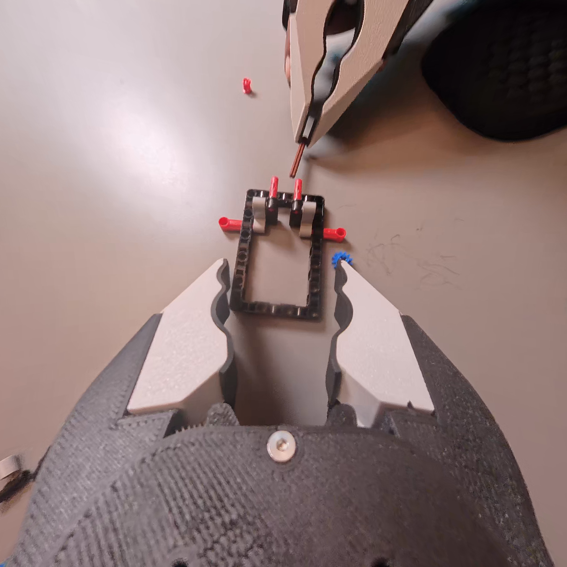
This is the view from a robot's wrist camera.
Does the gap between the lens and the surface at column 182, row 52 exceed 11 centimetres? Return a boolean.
true

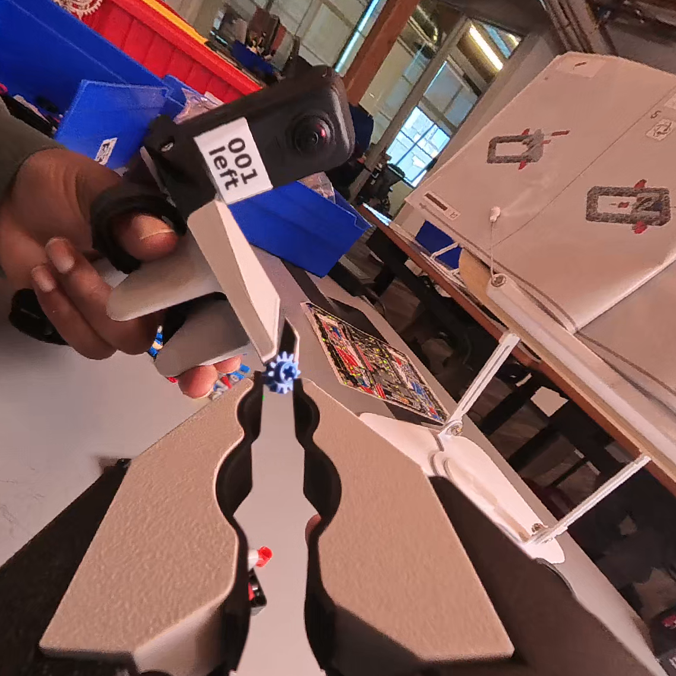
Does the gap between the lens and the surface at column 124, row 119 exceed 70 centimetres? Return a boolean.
false

